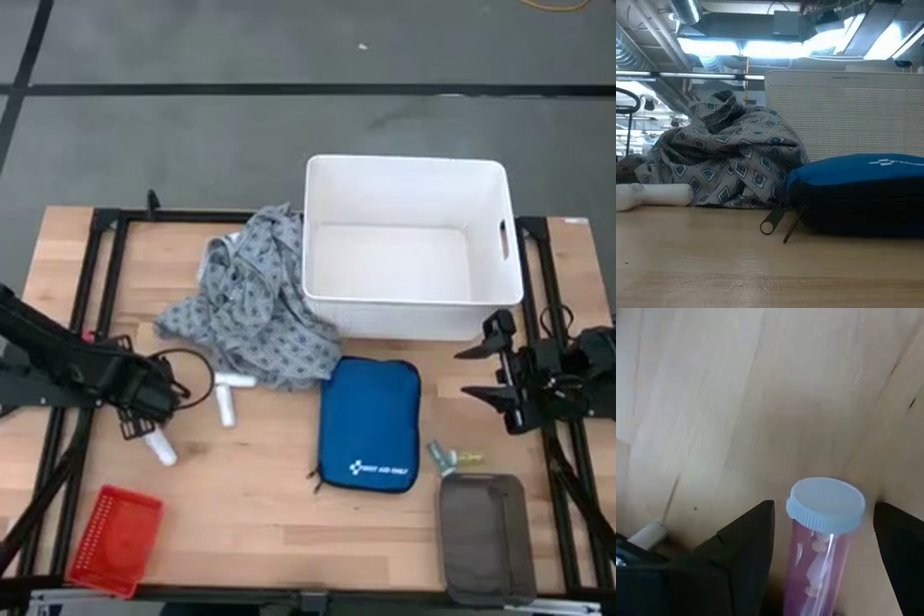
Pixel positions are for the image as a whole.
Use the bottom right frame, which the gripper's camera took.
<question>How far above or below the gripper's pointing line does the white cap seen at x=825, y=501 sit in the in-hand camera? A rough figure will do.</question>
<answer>up 8 mm</answer>
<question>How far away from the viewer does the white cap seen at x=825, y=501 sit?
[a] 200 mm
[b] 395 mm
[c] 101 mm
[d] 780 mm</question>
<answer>[c]</answer>
